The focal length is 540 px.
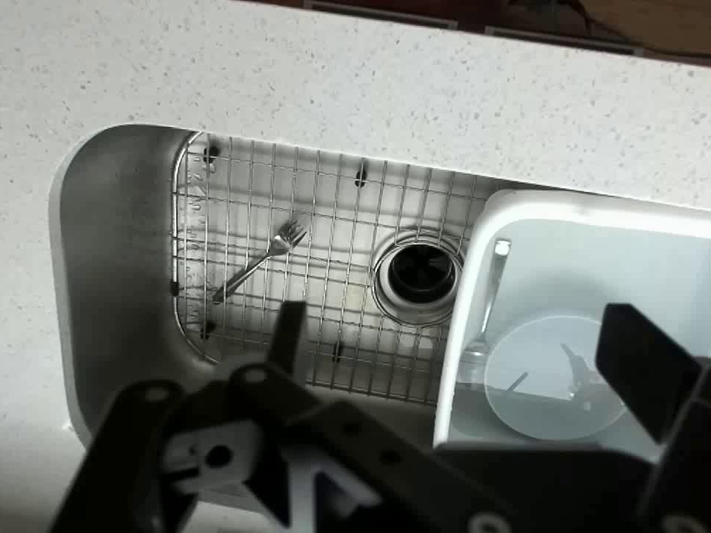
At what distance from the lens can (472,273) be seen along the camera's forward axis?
1.461ft

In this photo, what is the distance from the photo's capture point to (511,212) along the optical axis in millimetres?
425

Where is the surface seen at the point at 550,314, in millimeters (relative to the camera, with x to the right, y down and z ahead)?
(213, 53, 595)

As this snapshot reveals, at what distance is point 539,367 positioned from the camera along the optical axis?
615 millimetres

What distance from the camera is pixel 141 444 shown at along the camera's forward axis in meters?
0.09

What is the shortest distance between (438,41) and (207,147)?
0.35m

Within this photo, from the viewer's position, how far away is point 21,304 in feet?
1.68

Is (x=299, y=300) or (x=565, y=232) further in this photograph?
(x=299, y=300)

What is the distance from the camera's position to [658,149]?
0.39m

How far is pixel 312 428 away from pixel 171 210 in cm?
63.4

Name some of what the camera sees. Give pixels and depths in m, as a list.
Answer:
- white tub [487,223]: 0.428 m
- sink [117,252]: 0.598 m
- spoon [486,314]: 0.595 m
- round pale dish [554,377]: 0.617 m
- fork [265,260]: 0.688 m

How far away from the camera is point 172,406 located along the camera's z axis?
104mm

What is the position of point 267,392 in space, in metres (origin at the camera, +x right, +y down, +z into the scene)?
(-0.018, 0.026, 0.110)

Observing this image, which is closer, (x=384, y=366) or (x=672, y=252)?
(x=672, y=252)

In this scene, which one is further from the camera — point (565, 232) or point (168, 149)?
point (168, 149)

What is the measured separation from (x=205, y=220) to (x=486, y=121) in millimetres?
401

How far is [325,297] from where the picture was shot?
70.2cm

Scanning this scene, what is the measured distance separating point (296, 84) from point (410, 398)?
477 mm
